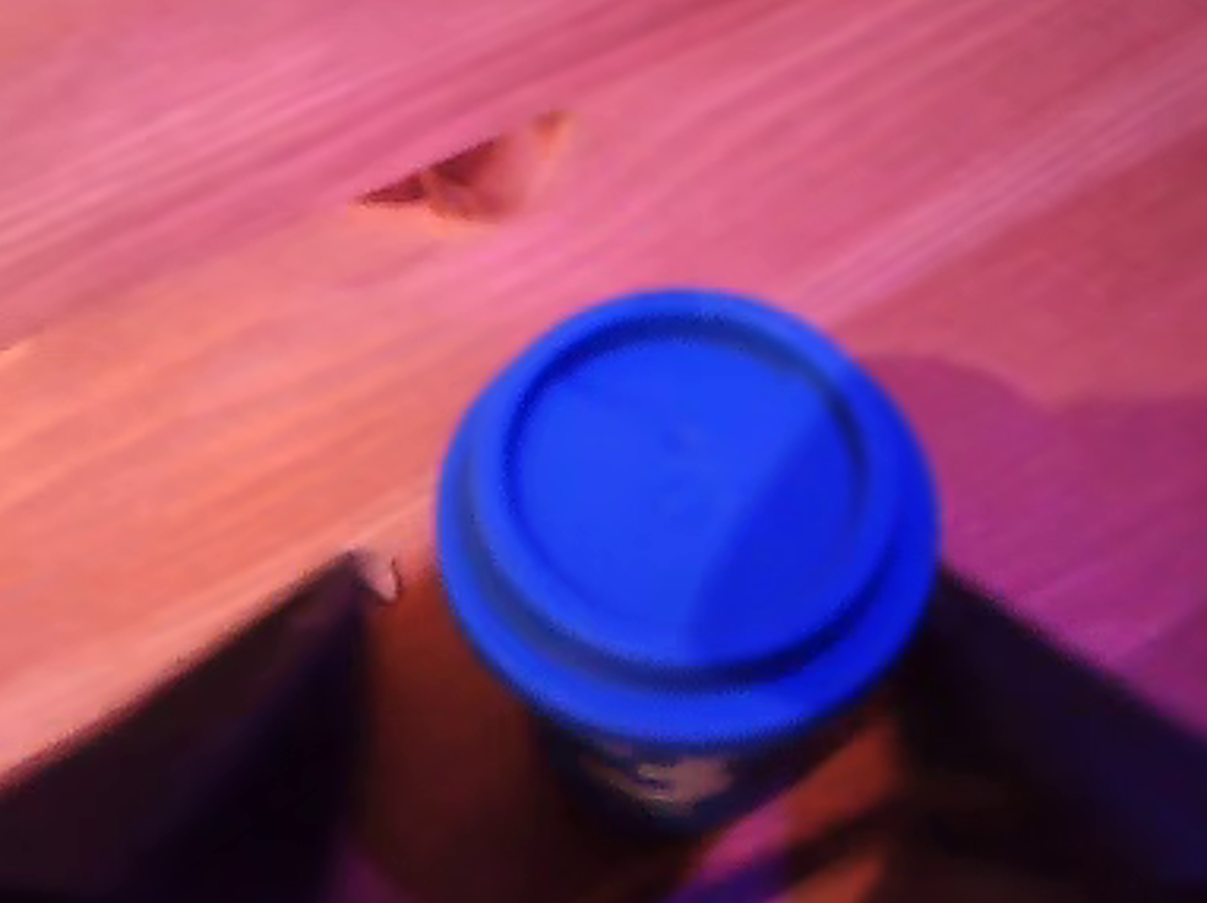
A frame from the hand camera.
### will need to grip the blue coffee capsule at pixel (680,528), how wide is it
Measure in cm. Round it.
About 3 cm

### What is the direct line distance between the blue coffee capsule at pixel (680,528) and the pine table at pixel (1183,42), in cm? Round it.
About 12 cm

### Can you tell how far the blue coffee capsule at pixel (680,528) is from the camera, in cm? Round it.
About 10 cm

